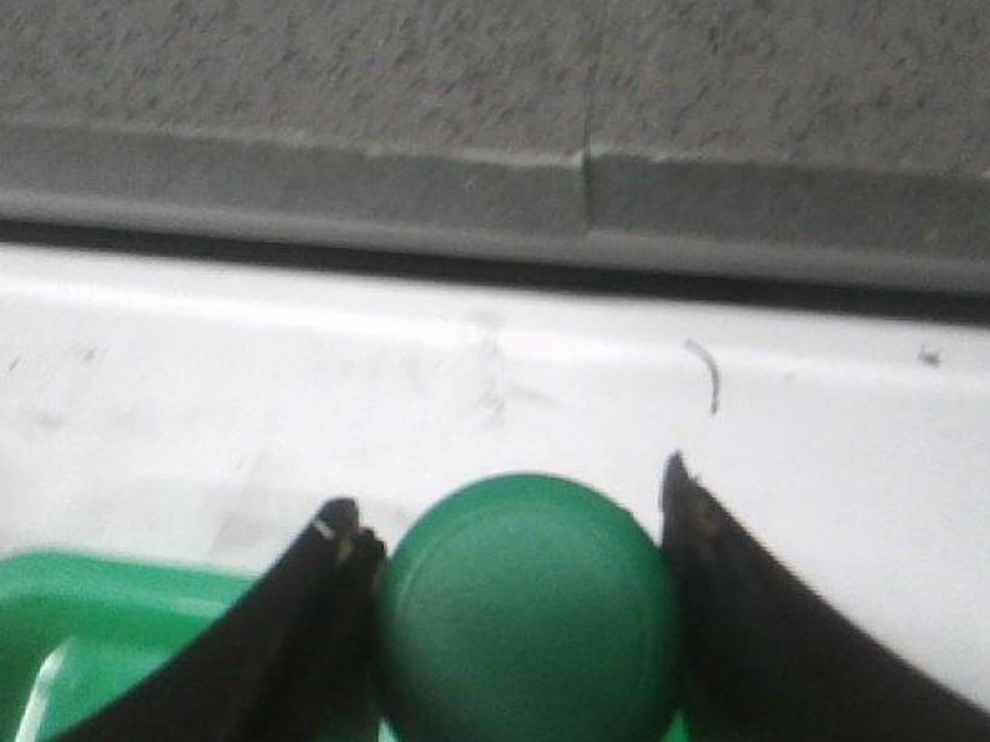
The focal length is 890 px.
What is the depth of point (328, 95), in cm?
24.7
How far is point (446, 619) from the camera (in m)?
0.085
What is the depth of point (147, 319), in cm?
32.9
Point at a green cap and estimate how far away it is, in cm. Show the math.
Position in the image: (529, 636)
Edges: (379, 623), (675, 623)
Size in pixels = 675 − 379 = 296 px
Real size ≈ 2.7 cm
Distance from the camera = focal length × real size / size in pixels = 890 × 2.7 / 296 = 8.1 cm
